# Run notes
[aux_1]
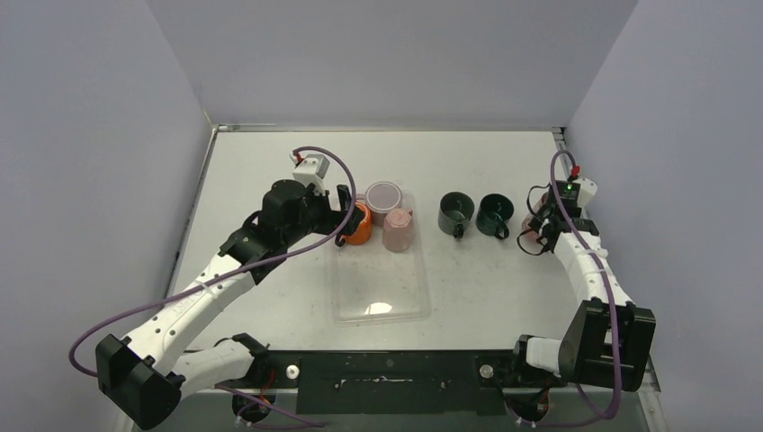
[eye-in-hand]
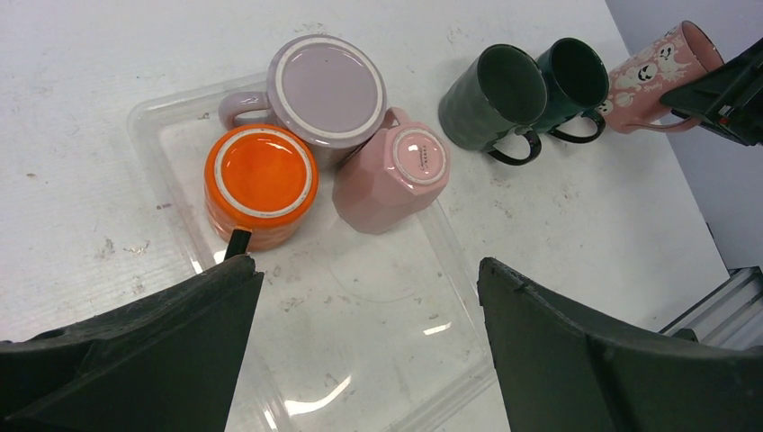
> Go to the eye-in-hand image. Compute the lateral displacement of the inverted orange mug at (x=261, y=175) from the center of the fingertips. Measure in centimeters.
8.3 cm left
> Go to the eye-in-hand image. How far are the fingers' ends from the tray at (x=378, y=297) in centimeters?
approx. 24.7 cm
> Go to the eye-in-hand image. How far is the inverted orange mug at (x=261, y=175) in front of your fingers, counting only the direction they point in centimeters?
approx. 12.5 cm
